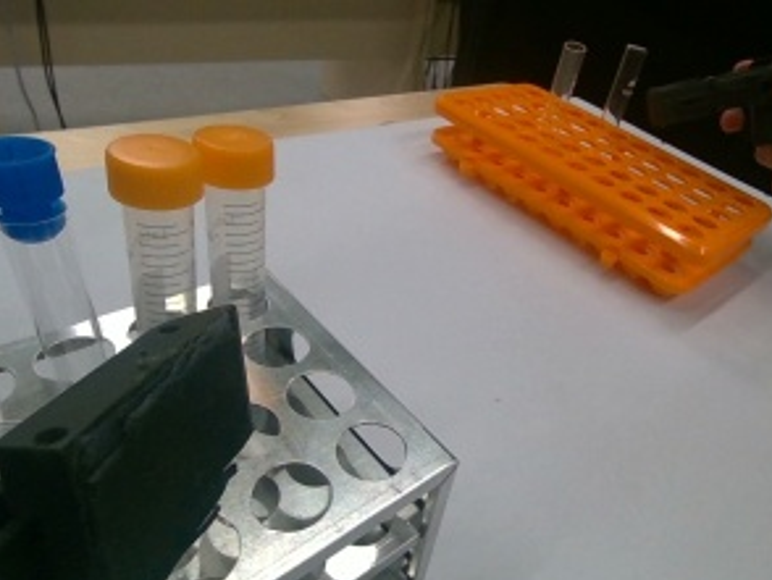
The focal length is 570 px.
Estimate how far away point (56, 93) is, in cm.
130.7
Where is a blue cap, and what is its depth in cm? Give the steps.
Location: (14, 164)
Opposite edges: (4, 137), (29, 238)
Apparent span = √((29 - 4)² + (238 - 137)²) = 104 px
Real span ≈ 2.3 cm
Distance from the camera = focal length × real span / apparent span = 570 × 2.3 / 104 = 12.6 cm
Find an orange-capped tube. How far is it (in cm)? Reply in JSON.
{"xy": [232, 148], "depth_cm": 14.7}
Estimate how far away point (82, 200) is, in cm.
32.9
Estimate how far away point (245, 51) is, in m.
1.542
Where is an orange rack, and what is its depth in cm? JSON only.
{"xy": [665, 224], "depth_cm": 35.2}
